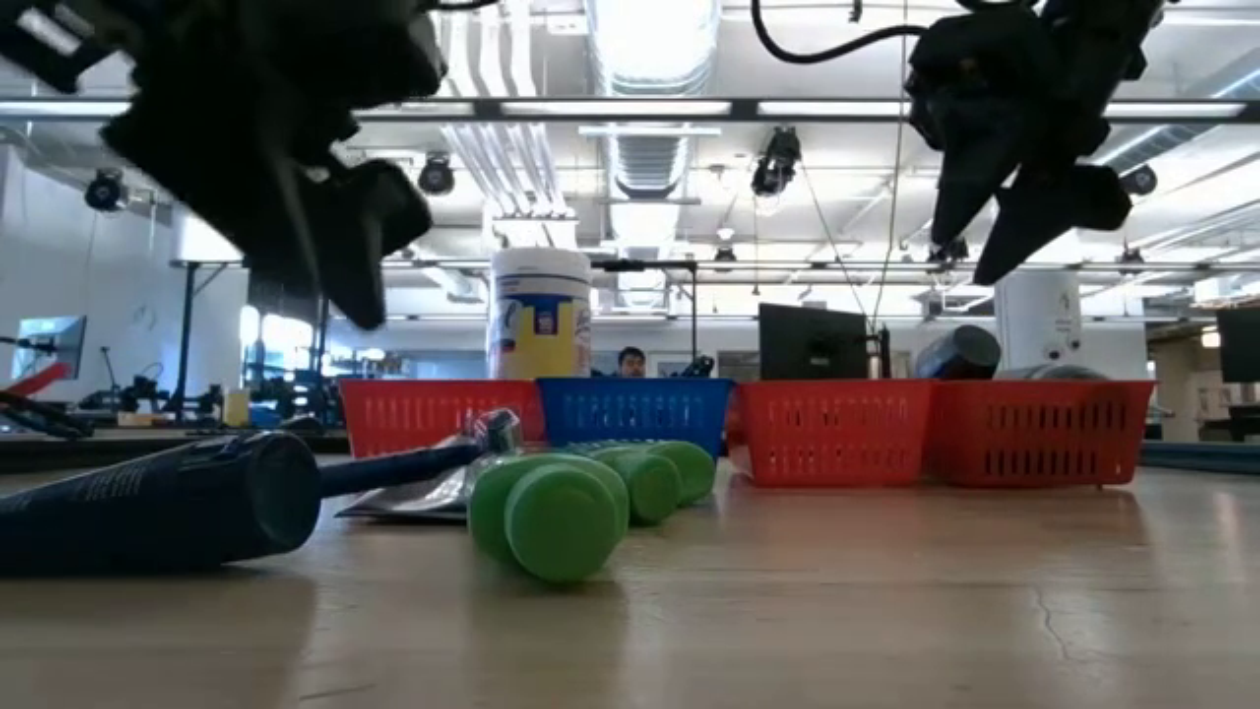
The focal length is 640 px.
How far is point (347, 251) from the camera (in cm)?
27.6
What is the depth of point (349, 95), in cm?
28.7
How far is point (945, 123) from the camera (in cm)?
36.1
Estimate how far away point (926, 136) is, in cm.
43.9
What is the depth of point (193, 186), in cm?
21.9
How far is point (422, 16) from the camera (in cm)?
27.6
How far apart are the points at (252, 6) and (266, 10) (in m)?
0.007
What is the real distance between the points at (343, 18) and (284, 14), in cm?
2.4
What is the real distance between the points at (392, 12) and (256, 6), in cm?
5.2
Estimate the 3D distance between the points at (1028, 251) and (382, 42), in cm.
36.6
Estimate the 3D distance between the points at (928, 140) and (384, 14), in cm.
35.7
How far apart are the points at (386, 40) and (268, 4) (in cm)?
4.5
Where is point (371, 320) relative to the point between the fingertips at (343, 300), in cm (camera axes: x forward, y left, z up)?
2.0, -0.2, -0.6
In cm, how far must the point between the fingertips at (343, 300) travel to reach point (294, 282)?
2.5
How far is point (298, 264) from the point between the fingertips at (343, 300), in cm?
2.6
